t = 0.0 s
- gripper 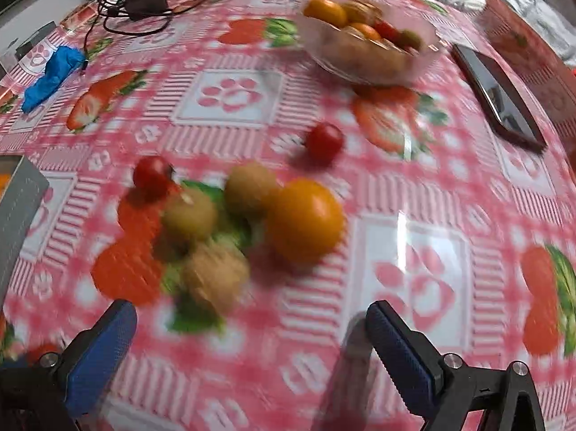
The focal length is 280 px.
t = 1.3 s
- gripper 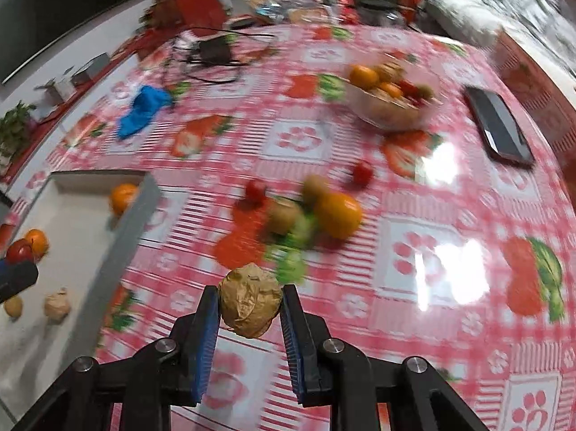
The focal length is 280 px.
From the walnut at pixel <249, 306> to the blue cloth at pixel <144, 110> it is 39 centimeters.
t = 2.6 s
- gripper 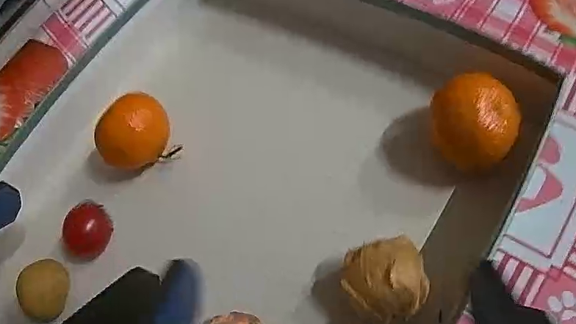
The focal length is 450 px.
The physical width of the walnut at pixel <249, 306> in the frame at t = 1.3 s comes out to 3 centimeters.
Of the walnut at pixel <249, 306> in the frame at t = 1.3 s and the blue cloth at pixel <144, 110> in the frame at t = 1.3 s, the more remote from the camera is the blue cloth.
